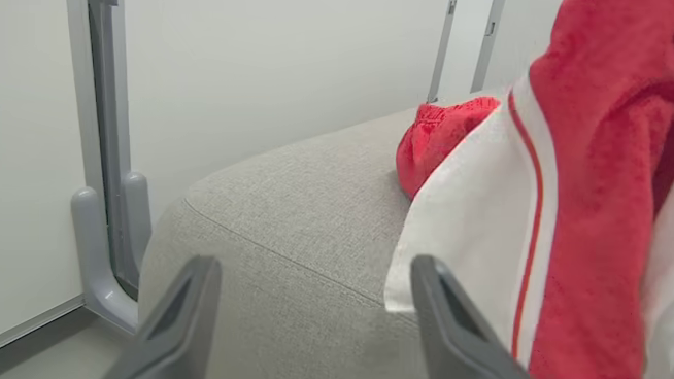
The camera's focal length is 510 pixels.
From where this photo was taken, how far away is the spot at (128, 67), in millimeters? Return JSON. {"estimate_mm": 667}
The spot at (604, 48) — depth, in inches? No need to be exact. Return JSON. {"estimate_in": 8}
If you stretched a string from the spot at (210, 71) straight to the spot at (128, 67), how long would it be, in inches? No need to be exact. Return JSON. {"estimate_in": 6}
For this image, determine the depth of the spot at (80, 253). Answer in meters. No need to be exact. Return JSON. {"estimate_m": 0.69}
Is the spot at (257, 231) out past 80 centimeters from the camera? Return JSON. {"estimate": false}
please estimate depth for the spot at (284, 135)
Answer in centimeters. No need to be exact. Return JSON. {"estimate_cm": 101}
